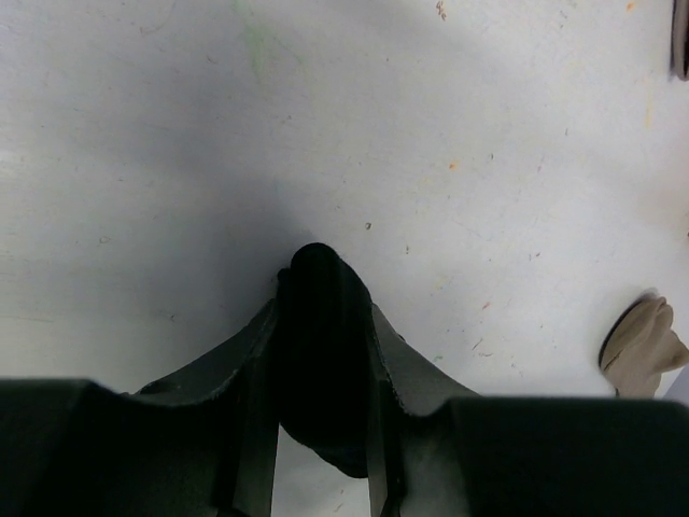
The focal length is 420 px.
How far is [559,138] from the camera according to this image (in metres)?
0.197

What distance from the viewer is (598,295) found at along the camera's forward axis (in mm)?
302

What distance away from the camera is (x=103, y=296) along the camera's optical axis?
0.398 feet

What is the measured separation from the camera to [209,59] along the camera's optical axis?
10.8 centimetres

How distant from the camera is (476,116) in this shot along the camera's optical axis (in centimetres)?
16.4

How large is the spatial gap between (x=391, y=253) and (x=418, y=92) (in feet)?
0.205

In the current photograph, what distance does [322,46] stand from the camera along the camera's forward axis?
0.121m

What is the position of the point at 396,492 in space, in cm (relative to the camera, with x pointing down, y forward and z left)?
(1.6, 2.9, -0.4)

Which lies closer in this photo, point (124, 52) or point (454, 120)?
point (124, 52)

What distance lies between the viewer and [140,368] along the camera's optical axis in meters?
0.138

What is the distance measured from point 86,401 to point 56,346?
4.21 inches

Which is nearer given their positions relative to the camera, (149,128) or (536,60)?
(149,128)

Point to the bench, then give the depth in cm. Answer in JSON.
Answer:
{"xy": [484, 129], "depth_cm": 17.0}

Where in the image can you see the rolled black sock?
(321, 355)

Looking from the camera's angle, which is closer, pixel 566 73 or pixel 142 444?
pixel 142 444

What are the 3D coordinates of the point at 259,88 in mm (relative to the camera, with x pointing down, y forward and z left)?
(-48, 118, 23)

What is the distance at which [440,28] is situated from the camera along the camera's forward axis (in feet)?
0.454

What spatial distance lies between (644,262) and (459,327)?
0.195 meters

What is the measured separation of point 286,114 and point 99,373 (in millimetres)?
99
